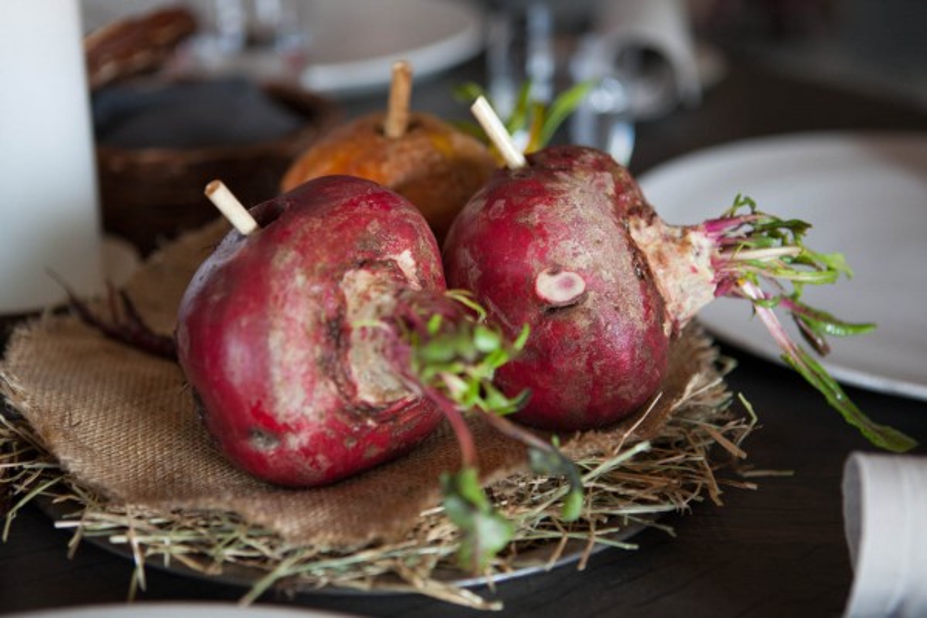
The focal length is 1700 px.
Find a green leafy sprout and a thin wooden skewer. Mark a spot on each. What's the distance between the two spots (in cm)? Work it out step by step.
Green leafy sprout: pixel (461, 393), depth ≈ 54.8 cm
Thin wooden skewer: pixel (399, 101), depth ≈ 71.0 cm
Gap across the image ≈ 11.7 cm
Depth gap = 71.0 - 54.8 = 16.2 cm
Total distance = √(gap across the image² + depth gap²) = √(11.7² + 16.2²) = 20.0 cm
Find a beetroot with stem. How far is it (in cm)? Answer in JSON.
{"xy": [624, 286], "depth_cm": 62.4}
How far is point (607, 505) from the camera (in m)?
0.607
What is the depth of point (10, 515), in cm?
59.6
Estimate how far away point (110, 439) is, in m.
0.633
